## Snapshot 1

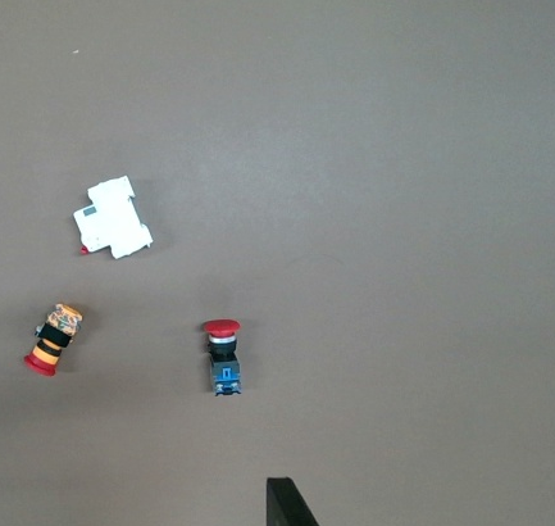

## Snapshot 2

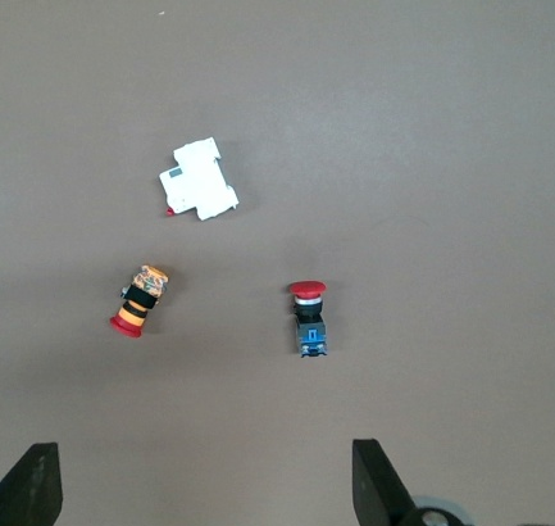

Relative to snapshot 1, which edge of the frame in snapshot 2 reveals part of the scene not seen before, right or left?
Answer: Left
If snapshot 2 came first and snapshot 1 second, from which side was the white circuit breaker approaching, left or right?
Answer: Right
